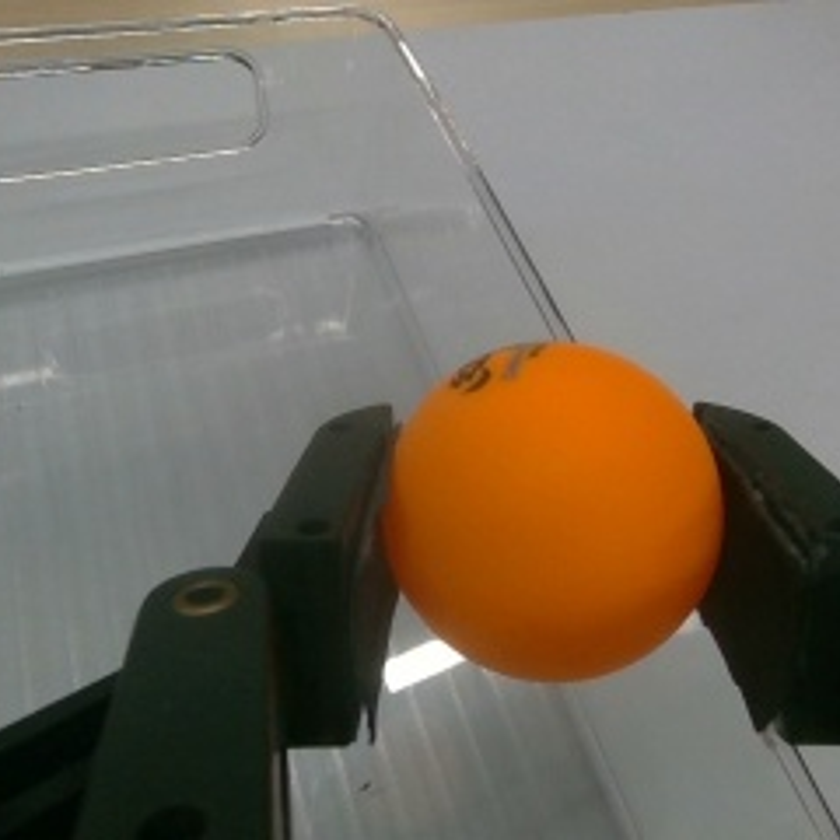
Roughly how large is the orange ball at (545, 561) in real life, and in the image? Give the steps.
Actual size: about 3.5 cm
Edge pixels: (522, 677), (588, 348)
Size in the image = sqrt((588 - 522)^2 + (677 - 348)^2) = 336 px
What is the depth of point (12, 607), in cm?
19.0
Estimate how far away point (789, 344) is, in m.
0.273
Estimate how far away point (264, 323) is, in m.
0.245
